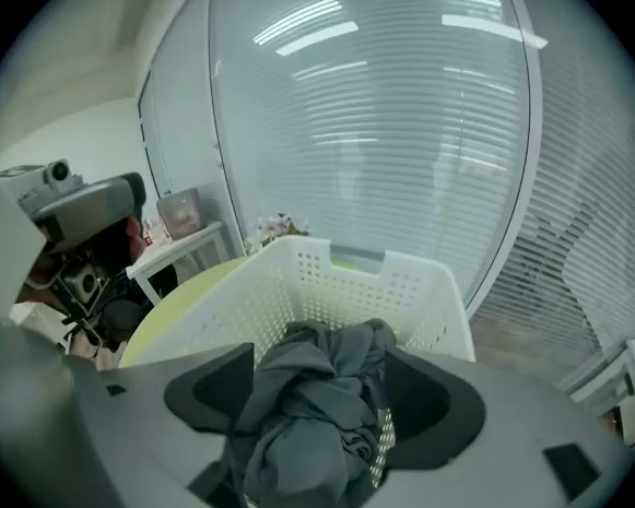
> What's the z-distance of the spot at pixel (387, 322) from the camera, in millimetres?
Close to 254 millimetres.
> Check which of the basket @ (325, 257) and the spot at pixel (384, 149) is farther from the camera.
It would be the spot at pixel (384, 149).
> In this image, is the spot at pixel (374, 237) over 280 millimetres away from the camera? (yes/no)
Yes
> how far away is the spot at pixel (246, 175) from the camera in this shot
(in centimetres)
68.9 centimetres, roughly.
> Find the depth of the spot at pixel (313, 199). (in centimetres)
58.8 centimetres from the camera.
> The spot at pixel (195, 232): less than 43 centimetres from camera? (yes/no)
No
